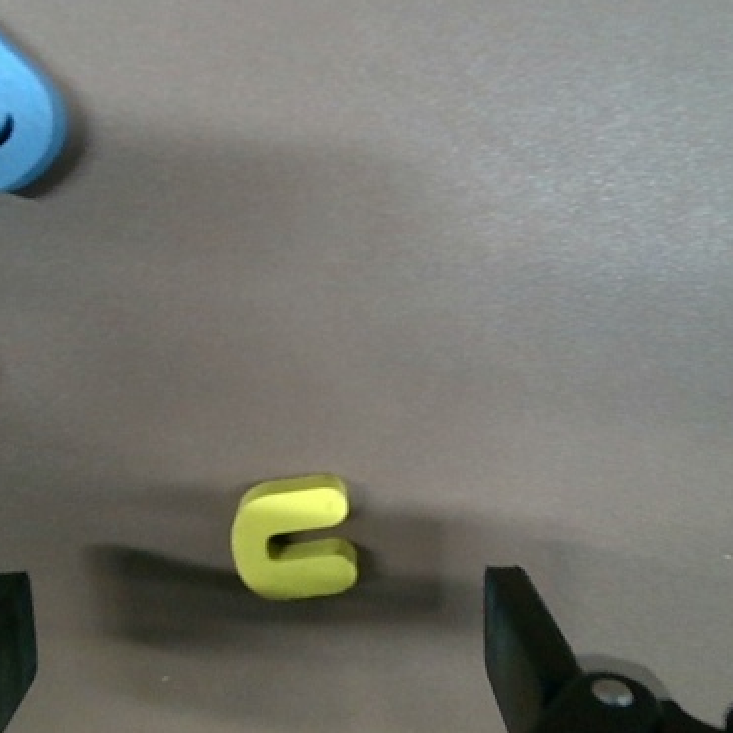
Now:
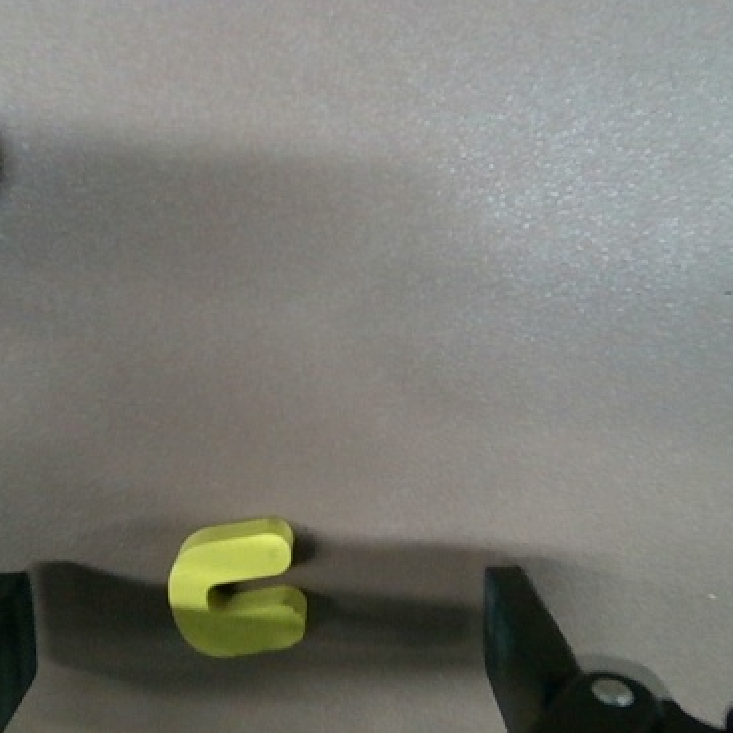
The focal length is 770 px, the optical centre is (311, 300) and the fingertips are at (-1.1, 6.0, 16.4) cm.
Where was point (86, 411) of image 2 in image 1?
[155, 372]
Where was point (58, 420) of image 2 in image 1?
[129, 381]
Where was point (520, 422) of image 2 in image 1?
[556, 394]
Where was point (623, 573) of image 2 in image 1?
[634, 549]
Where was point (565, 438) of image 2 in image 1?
[594, 412]
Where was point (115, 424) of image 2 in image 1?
[182, 386]
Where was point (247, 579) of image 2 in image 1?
[304, 529]
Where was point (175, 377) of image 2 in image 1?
[237, 344]
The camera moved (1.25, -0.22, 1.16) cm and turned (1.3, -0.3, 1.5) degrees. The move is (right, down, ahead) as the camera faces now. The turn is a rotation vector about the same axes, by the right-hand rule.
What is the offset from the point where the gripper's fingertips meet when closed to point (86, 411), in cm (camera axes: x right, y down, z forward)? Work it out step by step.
Match in image 1: (155, 372)
Lens distortion: small
With the camera's turn undone = (155, 372) rotated by (-1.3, 0.3, -1.5) degrees = (161, 394)
Parallax in x = 161 - 86 = 75 px
Pixels from centre = 161 - 311 = -150 px
Depth = (focal length · move right - pixels from centre · move ahead) / parallax = (770 · 1.25 - (-150) · 1.16) / 75 = (962.5 - (-174)) / 75 = 1136.5 / 75 = 15.2 cm
Right of the camera = (x - centre x) · depth / focal length = (86 - 311) · 15.2 / 770 = -4.4 cm
Down from the camera = (y - centre y) · depth / focal length = (411 - 300) · 15.2 / 770 = 2.2 cm
From the fingertips = (right, down, depth) - fingertips = (-4.4, 2.2, 15.2) - (-1.1, 6.0, 16.4) = (-3.3, -3.8, -1.2) cm
Between the fingers? no
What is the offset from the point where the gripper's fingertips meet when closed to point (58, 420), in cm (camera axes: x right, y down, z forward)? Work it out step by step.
Match in image 1: (129, 381)
Lens distortion: small
With the camera's turn undone = (129, 381) rotated by (-1.3, 0.3, -1.5) degrees = (135, 403)
Parallax in x = 135 - 58 = 77 px
Pixels from centre = 135 - 311 = -176 px
Depth = (focal length · move right - pixels from centre · move ahead) / parallax = (770 · 1.25 - (-176) · 1.16) / 77 = (962.5 - (-204.16)) / 77 = 1166.66 / 77 = 15.2 cm
Right of the camera = (x - centre x) · depth / focal length = (58 - 311) · 15.2 / 770 = -5.0 cm
Down from the camera = (y - centre y) · depth / focal length = (420 - 300) · 15.2 / 770 = 2.4 cm
From the fingertips = (right, down, depth) - fingertips = (-5.0, 2.4, 15.2) - (-1.1, 6.0, 16.4) = (-3.9, -3.6, -1.2) cm
Between the fingers? no
